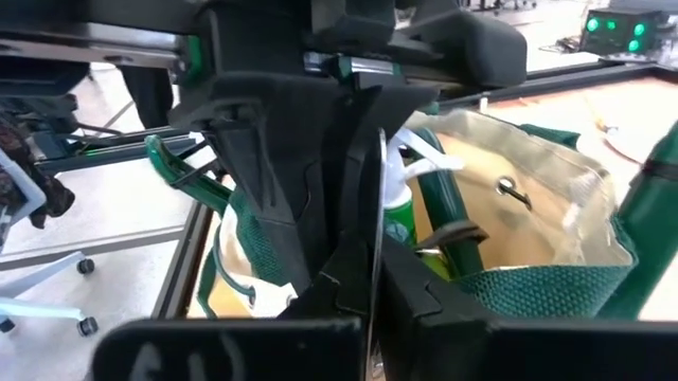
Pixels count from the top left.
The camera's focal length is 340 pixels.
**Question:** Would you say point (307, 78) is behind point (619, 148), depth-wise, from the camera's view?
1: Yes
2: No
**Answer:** 2

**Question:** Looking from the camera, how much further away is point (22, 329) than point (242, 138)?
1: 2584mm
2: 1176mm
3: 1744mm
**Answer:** 2

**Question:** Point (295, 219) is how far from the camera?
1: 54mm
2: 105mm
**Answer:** 2

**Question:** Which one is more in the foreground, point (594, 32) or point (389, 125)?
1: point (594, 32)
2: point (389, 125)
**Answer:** 2

